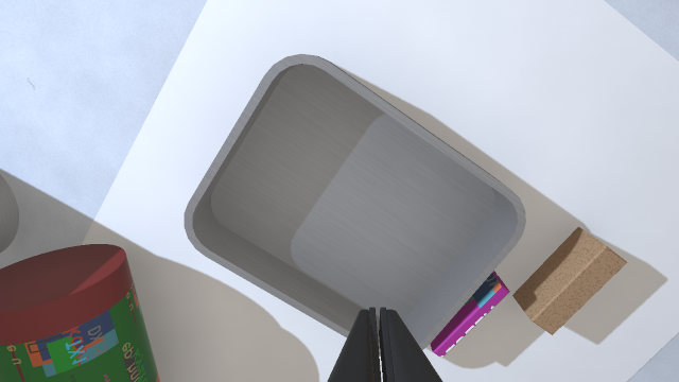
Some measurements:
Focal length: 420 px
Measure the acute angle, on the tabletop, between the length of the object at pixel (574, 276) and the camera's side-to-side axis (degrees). 54°
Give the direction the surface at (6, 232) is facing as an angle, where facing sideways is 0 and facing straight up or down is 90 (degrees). 4°
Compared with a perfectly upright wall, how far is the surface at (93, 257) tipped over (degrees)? 0°
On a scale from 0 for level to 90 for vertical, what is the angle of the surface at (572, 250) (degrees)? 90°
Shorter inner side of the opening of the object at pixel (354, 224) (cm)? 9.9cm
